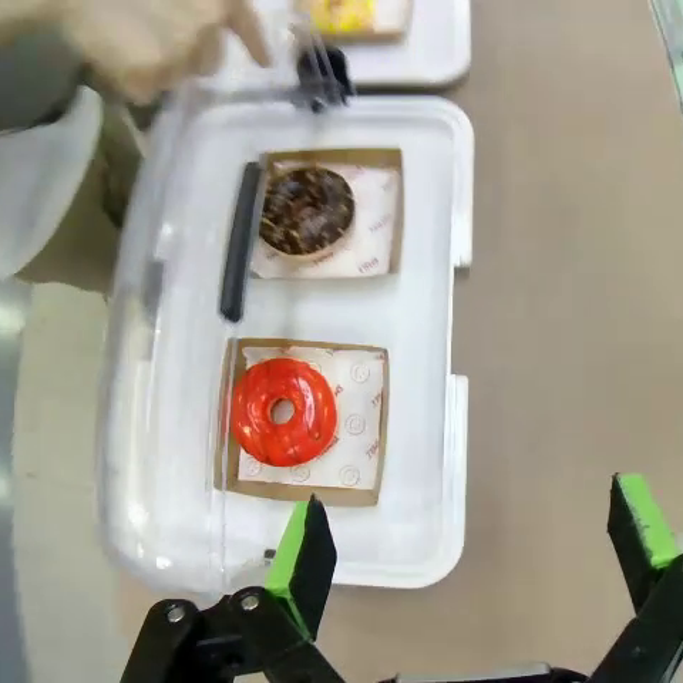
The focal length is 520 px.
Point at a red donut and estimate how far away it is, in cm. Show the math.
Position in the image: (276, 380)
Endpoints: (284, 359), (284, 466)
Size in pixels = 466 − 359 = 107 px
True size ≈ 8.6 cm
Depth = focal length × true size / size in pixels = 520 × 8.6 / 107 = 41.8 cm
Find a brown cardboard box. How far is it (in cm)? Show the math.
Position in the image: (229, 448)
Endpoints: (220, 415), (386, 428)
Size in pixels = √((386 − 220)² + (428 − 415)²) = 167 px
True size ≈ 14.3 cm
Depth = focal length × true size / size in pixels = 520 × 14.3 / 167 = 44.5 cm
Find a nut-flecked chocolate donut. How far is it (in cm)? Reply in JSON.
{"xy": [308, 205], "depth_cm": 45.4}
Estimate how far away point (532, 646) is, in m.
0.419
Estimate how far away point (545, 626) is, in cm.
42.5
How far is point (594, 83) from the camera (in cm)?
55.6
